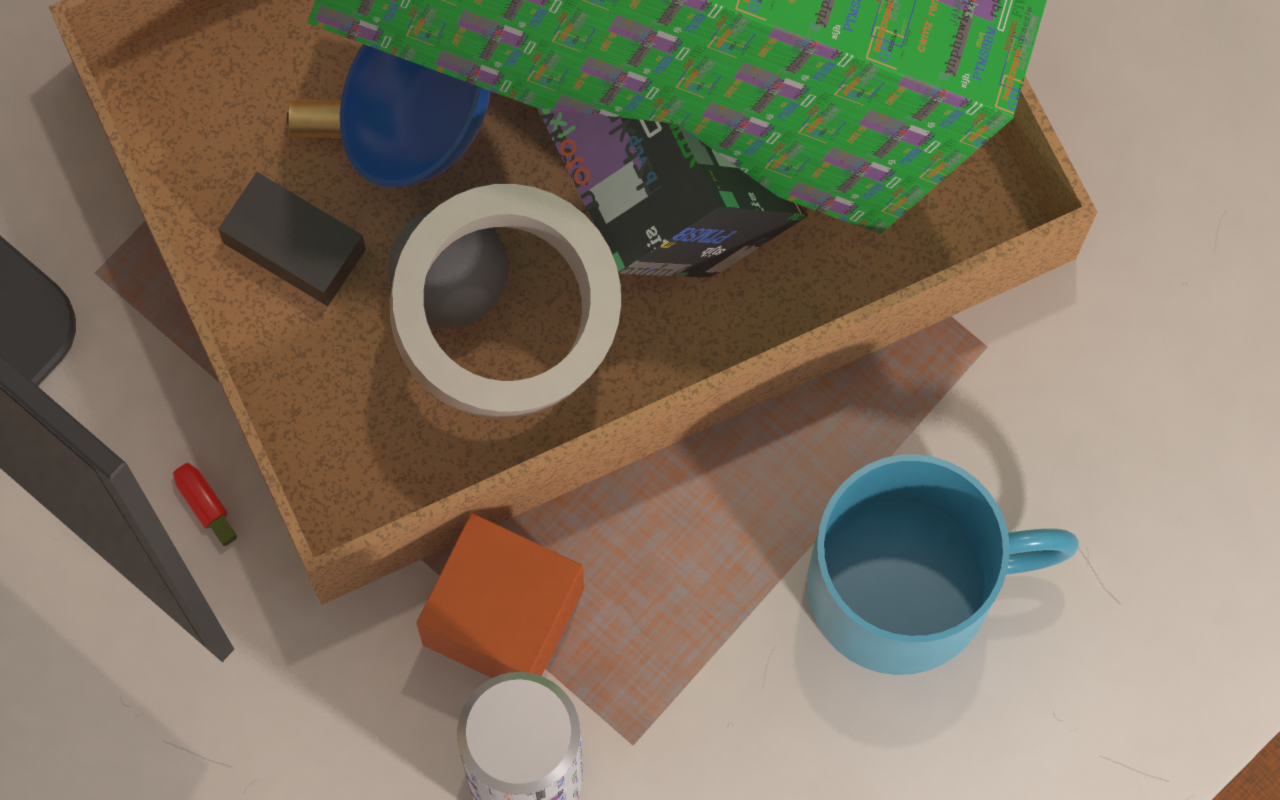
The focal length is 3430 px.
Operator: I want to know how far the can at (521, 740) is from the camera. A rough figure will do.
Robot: About 1.5 m.
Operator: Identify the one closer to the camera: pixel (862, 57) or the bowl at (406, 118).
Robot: Pixel (862, 57).
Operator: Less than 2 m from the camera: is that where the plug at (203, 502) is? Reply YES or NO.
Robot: YES.
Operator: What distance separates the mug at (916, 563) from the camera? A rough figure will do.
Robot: About 1.6 m.
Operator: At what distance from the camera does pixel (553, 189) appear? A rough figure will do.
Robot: About 1.7 m.
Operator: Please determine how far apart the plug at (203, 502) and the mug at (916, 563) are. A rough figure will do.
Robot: About 0.3 m.
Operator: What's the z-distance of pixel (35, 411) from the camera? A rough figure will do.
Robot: About 1.2 m.
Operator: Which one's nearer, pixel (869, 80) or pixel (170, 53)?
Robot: Pixel (869, 80).
